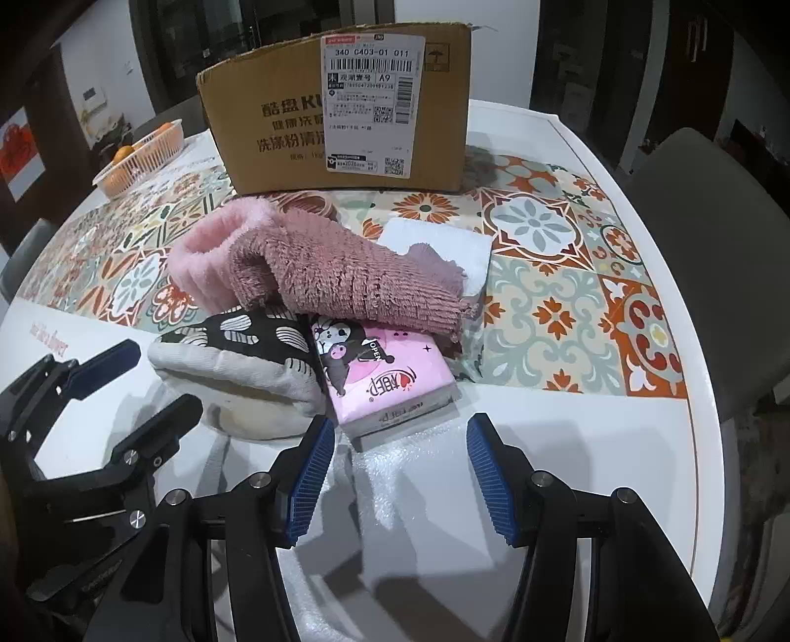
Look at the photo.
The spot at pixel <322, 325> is 2.7 centimeters above the table.
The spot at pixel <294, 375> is 4.0 centimeters above the table.
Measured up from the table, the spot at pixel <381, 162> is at 3.1 centimeters.
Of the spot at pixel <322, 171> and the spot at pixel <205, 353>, the spot at pixel <322, 171> is lower.
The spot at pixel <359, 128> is 6.4 centimeters above the table.
